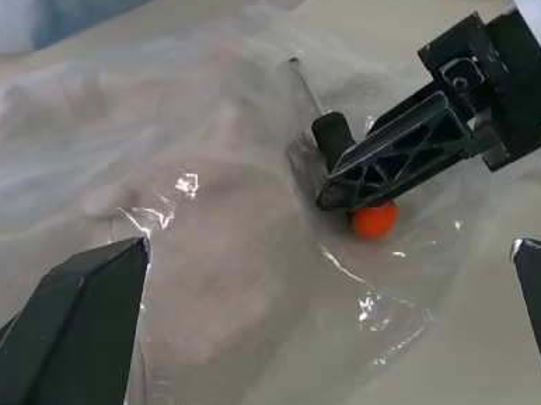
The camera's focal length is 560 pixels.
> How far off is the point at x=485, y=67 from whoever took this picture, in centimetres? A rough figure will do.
20
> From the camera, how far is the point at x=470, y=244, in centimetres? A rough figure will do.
24
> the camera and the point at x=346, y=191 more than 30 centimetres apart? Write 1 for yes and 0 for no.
0
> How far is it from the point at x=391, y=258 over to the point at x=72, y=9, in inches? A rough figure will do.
13
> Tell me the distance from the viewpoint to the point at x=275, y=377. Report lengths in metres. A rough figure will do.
0.20
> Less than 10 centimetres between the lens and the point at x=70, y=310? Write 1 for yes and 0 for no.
1
